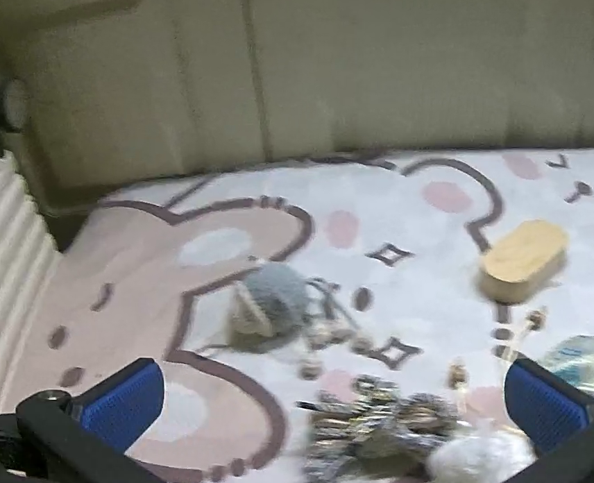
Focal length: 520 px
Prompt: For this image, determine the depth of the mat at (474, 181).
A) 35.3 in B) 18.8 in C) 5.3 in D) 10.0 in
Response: B)

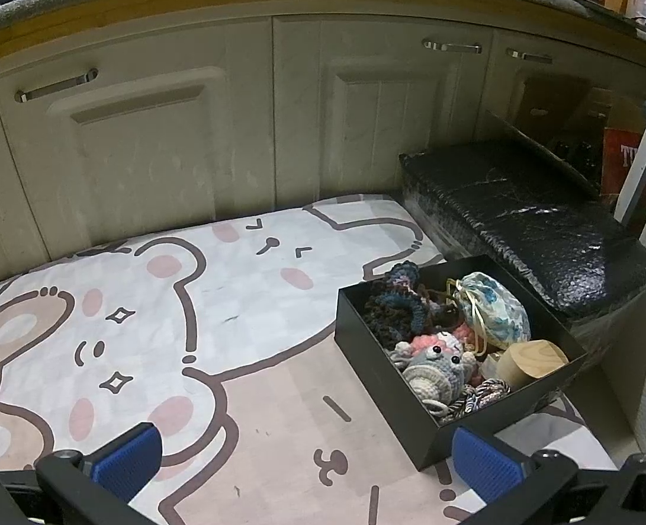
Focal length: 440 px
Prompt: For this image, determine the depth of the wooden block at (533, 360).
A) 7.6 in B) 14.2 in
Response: B)

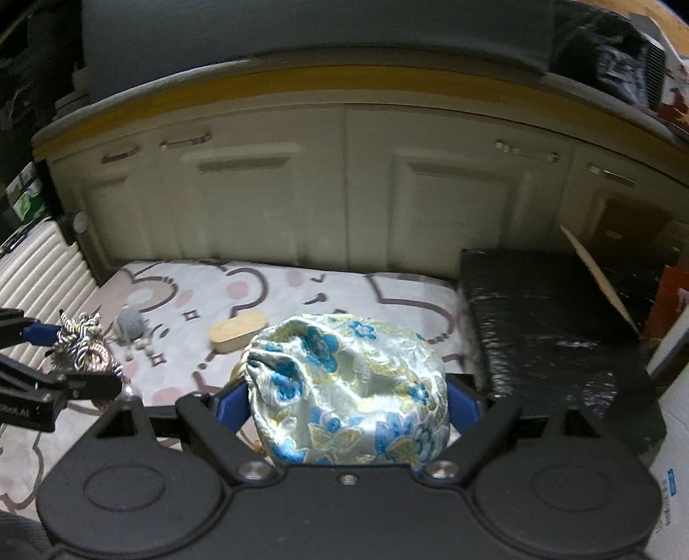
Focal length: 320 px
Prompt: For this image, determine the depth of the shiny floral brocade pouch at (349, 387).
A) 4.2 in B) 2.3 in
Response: A)

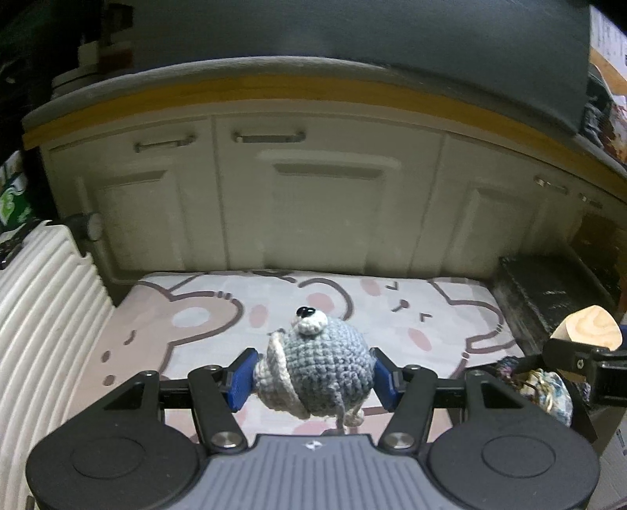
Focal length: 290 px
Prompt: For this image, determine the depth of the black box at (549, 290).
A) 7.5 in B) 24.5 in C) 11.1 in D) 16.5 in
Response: D)

